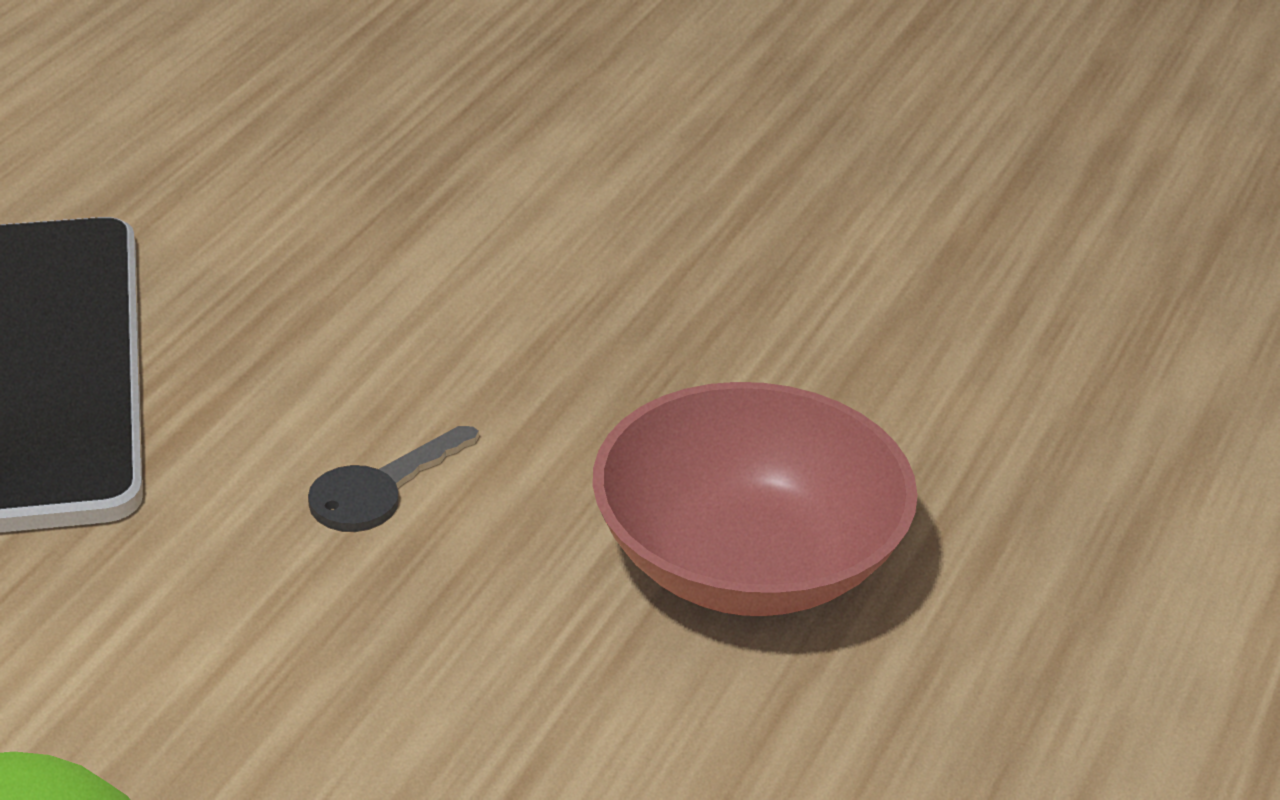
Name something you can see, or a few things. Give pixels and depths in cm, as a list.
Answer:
- key (376, 488): 64.6 cm

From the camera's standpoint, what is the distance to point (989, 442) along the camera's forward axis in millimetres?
677

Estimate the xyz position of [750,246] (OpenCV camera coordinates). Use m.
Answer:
(0.036, -0.051, 0.754)

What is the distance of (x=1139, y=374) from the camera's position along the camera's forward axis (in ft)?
2.317

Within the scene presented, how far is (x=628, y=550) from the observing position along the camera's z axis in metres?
0.597

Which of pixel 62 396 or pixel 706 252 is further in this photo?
pixel 706 252

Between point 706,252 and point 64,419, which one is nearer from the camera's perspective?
point 64,419

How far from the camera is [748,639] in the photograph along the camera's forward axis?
1.996ft

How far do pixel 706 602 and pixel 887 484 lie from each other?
0.221ft

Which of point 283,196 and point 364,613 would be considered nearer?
point 364,613

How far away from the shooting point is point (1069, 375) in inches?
27.74

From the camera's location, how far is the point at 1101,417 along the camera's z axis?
689 mm

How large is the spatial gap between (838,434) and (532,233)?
158 millimetres

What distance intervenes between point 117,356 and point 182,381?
0.020 metres

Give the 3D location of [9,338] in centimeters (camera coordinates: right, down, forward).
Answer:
(-18.9, -1.8, 68.7)

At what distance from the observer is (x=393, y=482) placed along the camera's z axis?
0.648 m

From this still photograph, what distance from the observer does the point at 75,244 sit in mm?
727
